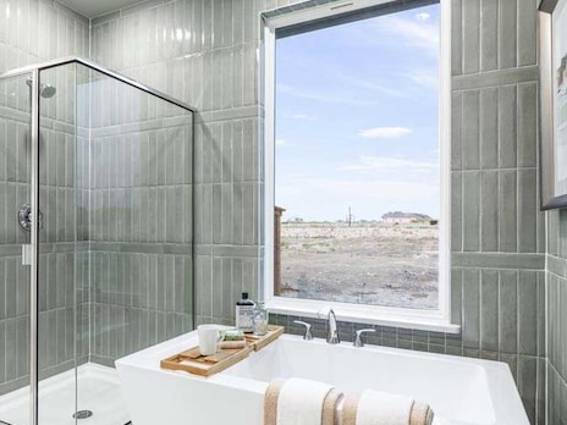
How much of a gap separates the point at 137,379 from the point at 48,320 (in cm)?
60

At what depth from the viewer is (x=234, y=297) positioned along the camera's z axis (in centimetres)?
256

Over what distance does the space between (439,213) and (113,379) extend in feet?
6.18

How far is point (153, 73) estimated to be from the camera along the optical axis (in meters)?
2.79

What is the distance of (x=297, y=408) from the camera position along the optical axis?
1385 millimetres

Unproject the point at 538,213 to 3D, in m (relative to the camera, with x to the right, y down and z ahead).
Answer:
(1.12, 0.00, 1.99)

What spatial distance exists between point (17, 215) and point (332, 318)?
1.70 meters

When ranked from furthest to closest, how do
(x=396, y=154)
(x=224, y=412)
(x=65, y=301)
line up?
(x=396, y=154), (x=65, y=301), (x=224, y=412)

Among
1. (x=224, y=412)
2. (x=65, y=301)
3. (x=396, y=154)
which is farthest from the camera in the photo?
(x=396, y=154)

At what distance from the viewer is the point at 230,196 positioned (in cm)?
258

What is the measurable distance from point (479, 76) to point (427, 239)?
2.69ft

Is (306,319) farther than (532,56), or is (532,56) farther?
(306,319)

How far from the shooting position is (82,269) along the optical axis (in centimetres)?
195

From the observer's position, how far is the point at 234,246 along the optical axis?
256 centimetres

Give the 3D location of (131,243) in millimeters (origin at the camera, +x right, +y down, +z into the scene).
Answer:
(-849, 174, 2287)

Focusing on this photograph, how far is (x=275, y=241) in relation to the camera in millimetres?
2605

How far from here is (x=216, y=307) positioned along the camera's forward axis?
2.60 m

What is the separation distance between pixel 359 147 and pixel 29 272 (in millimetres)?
1842

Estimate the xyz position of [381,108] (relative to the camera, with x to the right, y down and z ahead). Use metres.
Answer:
(0.53, -0.57, 2.40)

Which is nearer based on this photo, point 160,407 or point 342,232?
point 160,407

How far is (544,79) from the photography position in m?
1.80

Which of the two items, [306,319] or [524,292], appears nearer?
[524,292]

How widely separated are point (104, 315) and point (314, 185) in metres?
1.37
